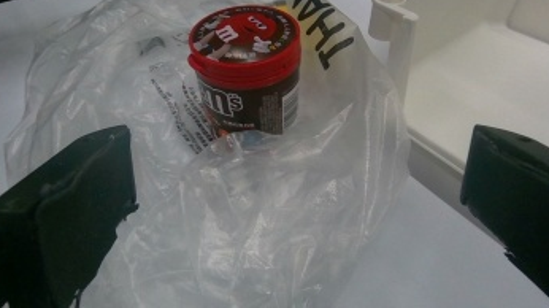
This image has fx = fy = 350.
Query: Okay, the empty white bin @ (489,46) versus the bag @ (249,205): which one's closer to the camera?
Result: bag
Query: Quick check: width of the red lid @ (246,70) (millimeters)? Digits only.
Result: 60
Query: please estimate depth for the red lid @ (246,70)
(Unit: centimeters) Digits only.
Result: 17.6
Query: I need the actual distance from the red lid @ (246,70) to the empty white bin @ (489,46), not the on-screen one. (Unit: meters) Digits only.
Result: 0.235
